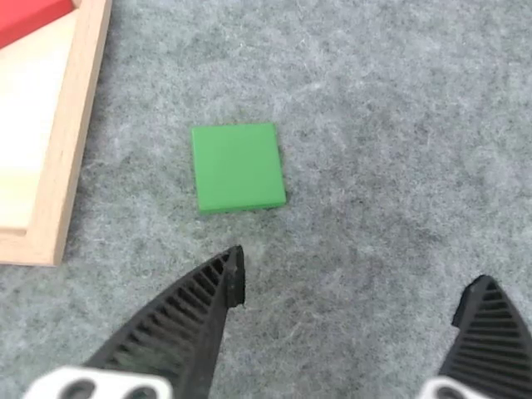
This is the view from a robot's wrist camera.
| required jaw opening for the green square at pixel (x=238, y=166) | 3.6 cm |
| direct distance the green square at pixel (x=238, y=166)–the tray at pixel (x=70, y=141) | 6.5 cm |
